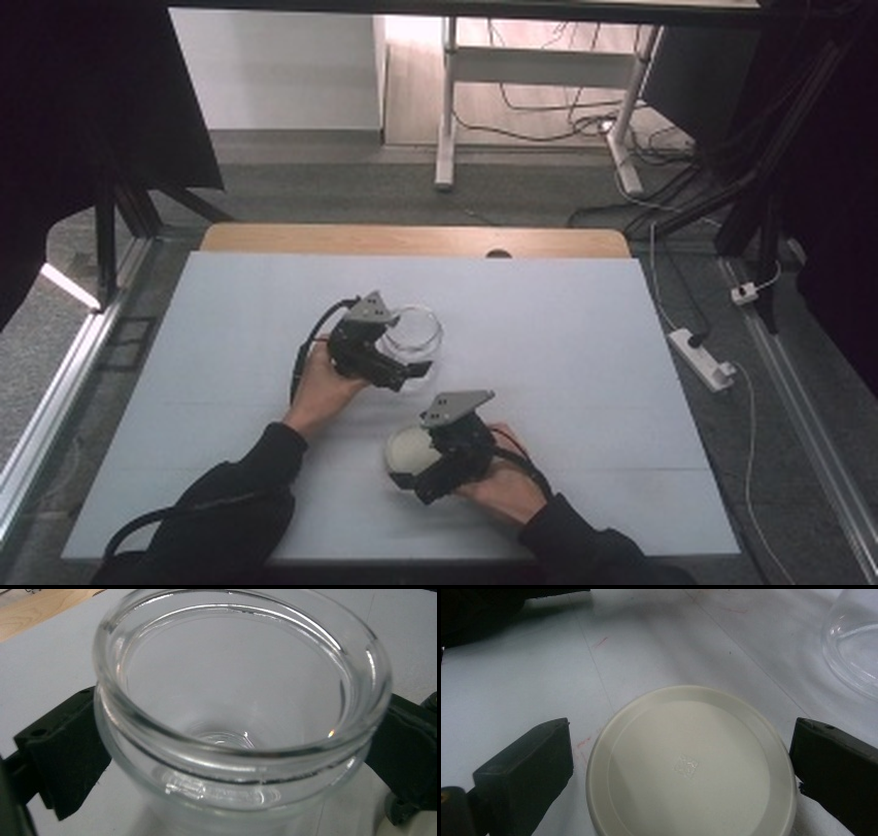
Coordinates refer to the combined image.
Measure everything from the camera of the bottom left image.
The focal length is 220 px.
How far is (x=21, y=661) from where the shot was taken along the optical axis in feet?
0.633

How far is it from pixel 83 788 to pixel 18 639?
0.221 m

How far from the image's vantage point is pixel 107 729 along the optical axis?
0.074 meters

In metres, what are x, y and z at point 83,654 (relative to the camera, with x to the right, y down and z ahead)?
(-0.125, -0.054, 0.204)

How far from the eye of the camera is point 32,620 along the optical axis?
0.257 meters

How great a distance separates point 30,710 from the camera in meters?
0.165

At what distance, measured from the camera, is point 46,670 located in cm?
18.9

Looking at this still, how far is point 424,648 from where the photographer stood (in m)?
0.247

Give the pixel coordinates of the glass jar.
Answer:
[242,707]

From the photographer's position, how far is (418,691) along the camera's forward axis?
20.4cm

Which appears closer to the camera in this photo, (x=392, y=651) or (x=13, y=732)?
(x=13, y=732)

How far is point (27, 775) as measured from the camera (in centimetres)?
5.6

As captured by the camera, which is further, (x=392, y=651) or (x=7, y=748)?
(x=392, y=651)

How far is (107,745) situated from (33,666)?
177 millimetres

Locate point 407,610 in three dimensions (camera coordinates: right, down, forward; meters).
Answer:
(0.253, -0.138, 0.298)

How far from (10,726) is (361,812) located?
0.789 ft

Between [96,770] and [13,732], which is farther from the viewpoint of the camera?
[13,732]

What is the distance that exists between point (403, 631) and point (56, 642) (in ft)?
1.247
